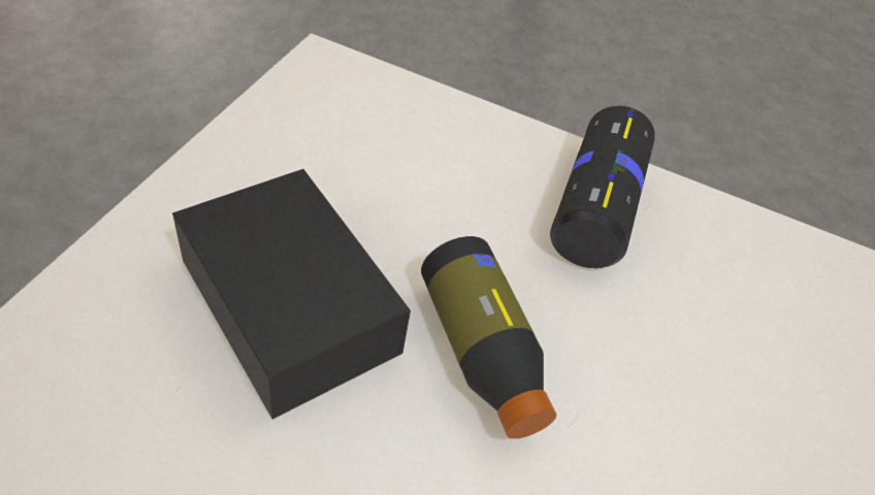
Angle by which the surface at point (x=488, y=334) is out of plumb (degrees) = 65
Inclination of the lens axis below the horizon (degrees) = 49
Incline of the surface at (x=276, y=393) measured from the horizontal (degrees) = 90
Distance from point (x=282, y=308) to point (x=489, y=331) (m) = 0.116
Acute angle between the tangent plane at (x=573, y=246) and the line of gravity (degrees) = 0
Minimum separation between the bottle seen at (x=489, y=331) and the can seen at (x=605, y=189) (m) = 0.051
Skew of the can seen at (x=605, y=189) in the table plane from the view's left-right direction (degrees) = 70
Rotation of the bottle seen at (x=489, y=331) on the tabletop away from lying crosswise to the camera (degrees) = 70
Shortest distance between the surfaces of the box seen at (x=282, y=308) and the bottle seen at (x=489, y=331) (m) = 0.024
